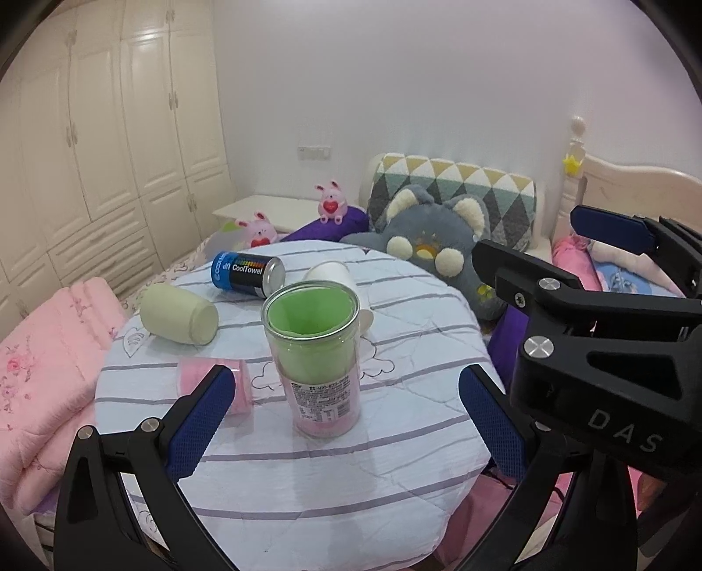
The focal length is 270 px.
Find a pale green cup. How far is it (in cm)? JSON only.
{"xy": [180, 312], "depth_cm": 29.7}
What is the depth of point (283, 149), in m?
1.464
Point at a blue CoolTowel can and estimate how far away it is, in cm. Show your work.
Pixel: (248, 275)
Edges: (245, 294), (250, 254)
Size in pixels = sqrt((250 - 245)**2 + (294 - 254)**2) = 40 px
Actual size ~ 6.0 cm
Distance from the camera = focal length * actual size / size in pixels = 270 * 6.0 / 40 = 40.5 cm
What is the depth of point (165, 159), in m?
1.411
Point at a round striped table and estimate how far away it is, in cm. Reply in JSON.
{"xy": [306, 474], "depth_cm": 19.0}
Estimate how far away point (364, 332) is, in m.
0.326
